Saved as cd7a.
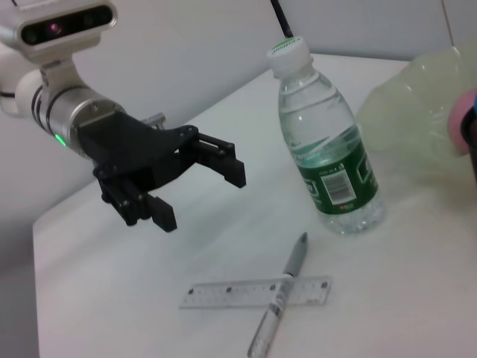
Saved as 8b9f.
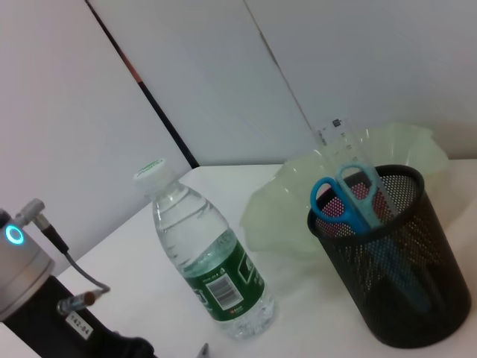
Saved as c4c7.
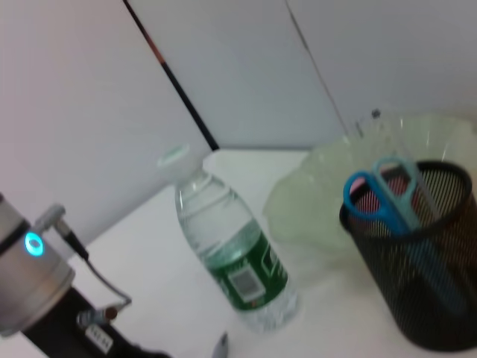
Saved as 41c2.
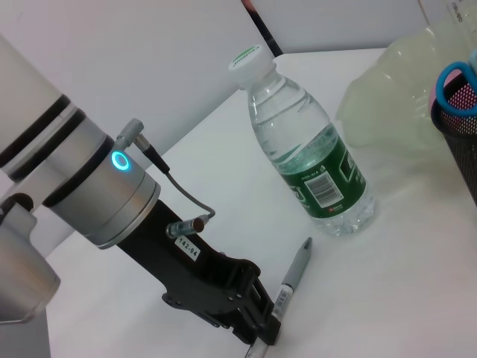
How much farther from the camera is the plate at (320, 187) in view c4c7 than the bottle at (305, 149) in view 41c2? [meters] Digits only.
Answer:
0.172
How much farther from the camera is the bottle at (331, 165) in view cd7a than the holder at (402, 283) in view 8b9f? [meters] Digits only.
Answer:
0.066
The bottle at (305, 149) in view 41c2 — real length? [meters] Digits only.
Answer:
0.180
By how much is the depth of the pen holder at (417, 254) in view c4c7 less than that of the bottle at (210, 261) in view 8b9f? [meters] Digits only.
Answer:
0.109
